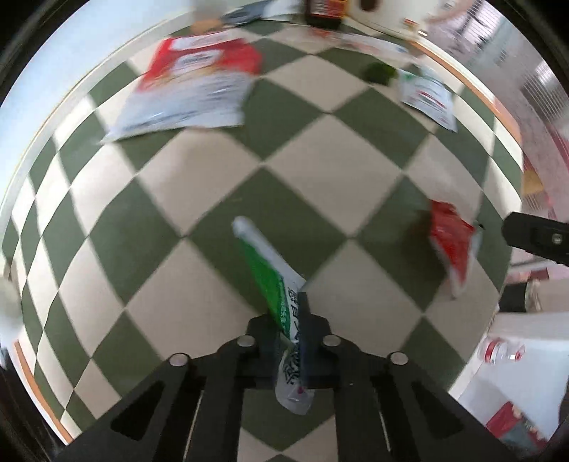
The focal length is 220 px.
estimated depth of the white sachet at (427, 96) = 178 millimetres
distance camera to the point at (275, 207) = 145 millimetres
the point at (263, 308) or the point at (264, 54) farther away = the point at (264, 54)
sensor-to-point at (129, 279) distance = 130 millimetres
the point at (263, 308) distance from the white sachet at (427, 96) = 292 millimetres
distance between the point at (381, 72) and the point at (264, 54) = 141 millimetres
